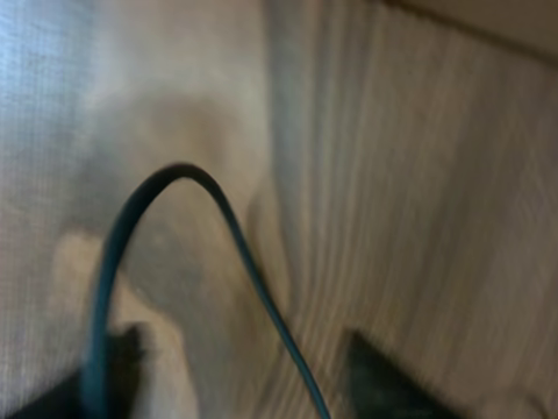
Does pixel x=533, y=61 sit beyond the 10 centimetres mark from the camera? Yes
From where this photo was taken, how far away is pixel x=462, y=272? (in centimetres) 18.7 centimetres
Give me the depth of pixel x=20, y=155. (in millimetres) 137 millimetres
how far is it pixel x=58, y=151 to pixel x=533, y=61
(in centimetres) 20.1 centimetres
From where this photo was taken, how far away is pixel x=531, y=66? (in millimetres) 171 millimetres
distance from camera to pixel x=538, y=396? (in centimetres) 21.3 centimetres
